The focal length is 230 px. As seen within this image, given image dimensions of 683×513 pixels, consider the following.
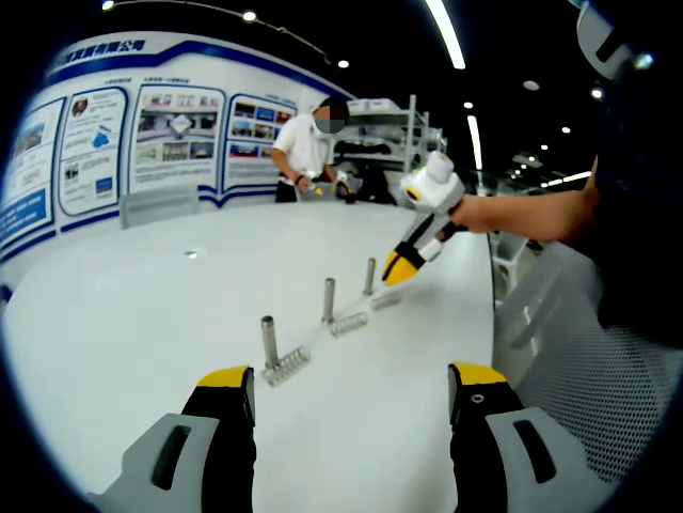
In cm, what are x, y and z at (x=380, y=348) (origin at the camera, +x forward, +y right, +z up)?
(24.3, 3.8, -9.7)

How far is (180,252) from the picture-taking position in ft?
1.428

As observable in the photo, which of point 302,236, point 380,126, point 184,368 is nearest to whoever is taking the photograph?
point 184,368

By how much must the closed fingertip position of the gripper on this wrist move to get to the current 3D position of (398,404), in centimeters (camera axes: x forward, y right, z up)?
(5.5, 4.2, -6.8)

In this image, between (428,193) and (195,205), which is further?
(195,205)

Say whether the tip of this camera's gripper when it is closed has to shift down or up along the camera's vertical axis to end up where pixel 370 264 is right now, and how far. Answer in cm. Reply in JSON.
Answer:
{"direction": "up", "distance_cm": 5.6}

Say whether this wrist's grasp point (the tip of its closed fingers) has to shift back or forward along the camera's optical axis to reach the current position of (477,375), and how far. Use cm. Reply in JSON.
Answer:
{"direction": "back", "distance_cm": 3.1}

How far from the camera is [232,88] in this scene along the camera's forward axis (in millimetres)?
1532

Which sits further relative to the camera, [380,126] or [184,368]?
[380,126]

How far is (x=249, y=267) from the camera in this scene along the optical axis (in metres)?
0.407

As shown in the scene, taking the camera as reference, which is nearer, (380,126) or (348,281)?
(348,281)

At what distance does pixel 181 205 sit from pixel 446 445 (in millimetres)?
1180

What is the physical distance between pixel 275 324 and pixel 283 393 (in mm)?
106

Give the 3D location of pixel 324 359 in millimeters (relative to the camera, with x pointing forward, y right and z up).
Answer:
(219, -23, -100)

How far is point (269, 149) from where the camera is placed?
220.2 cm

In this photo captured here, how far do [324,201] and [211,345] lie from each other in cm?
145.0

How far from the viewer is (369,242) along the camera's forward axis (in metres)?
0.663

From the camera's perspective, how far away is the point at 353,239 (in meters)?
0.676

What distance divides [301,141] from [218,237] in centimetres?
102.3

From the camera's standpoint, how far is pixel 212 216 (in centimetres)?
84.9

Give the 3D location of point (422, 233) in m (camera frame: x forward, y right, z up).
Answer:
(0.338, 0.116, 0.046)

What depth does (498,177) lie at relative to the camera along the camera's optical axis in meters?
3.657

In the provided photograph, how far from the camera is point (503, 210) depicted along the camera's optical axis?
0.266 m

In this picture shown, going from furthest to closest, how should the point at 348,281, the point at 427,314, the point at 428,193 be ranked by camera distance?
the point at 348,281 → the point at 427,314 → the point at 428,193

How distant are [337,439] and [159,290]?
348 mm

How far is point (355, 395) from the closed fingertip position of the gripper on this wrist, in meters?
0.088

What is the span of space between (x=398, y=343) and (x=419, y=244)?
0.451ft
